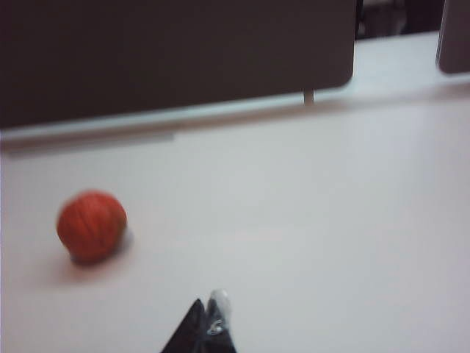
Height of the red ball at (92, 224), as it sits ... 72 mm
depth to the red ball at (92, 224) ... 370 mm
